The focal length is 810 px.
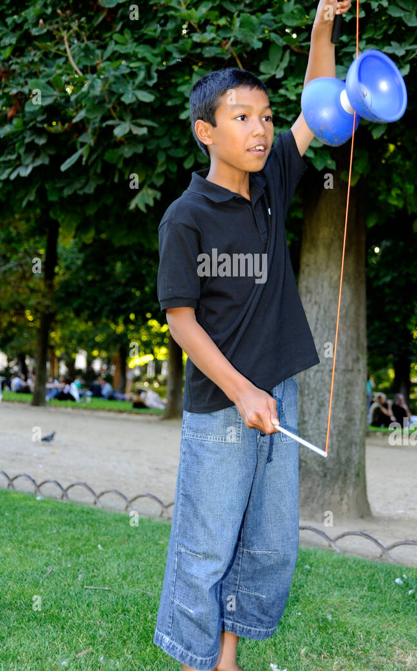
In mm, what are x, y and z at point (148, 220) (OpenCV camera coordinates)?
(-524, -1011, 7060)

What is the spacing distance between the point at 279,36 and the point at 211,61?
62cm

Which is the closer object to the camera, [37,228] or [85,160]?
[85,160]

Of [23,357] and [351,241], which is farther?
[23,357]

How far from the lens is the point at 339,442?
696 centimetres

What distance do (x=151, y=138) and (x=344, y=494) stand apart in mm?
3390

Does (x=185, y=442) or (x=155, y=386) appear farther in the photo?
(x=155, y=386)

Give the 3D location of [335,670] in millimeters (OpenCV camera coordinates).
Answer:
(523, 1373, 3369)

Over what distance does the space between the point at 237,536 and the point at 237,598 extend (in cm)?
33

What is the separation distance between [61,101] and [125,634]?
4.00 meters

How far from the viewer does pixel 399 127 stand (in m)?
6.01

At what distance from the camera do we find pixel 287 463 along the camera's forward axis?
2815mm

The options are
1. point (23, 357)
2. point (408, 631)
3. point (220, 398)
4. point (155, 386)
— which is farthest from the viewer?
point (155, 386)

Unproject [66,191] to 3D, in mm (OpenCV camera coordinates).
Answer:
(-1090, -1104, 6184)

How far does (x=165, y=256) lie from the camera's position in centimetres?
261

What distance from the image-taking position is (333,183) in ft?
21.9

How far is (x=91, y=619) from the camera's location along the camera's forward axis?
3.92 metres

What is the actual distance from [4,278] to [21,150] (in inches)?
720

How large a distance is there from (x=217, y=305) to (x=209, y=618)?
1.02 m

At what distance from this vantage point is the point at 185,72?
5905 millimetres

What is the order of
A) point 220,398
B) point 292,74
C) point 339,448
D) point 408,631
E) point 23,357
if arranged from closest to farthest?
point 220,398 → point 408,631 → point 292,74 → point 339,448 → point 23,357

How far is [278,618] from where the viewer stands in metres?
2.93

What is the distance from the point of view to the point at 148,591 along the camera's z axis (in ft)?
14.3
